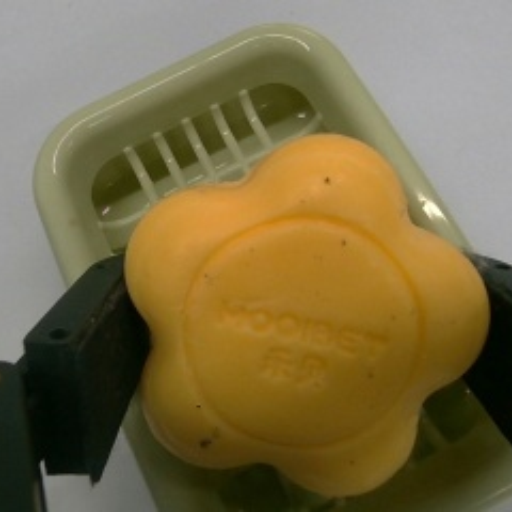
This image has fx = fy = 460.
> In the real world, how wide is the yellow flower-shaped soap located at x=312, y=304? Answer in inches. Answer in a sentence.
Width-wise, the yellow flower-shaped soap located at x=312, y=304 comes in at 2.1 inches.
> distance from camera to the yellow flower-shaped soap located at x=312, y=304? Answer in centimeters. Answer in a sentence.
The yellow flower-shaped soap located at x=312, y=304 sits 6.7 centimeters from the camera.
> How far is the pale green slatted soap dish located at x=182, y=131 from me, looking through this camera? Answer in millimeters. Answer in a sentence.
The camera is separated from the pale green slatted soap dish located at x=182, y=131 by 128 millimeters.
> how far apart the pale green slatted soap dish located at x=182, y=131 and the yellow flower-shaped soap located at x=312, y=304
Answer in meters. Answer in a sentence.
The yellow flower-shaped soap located at x=312, y=304 lies at a distance from the pale green slatted soap dish located at x=182, y=131 of about 0.079 meters.
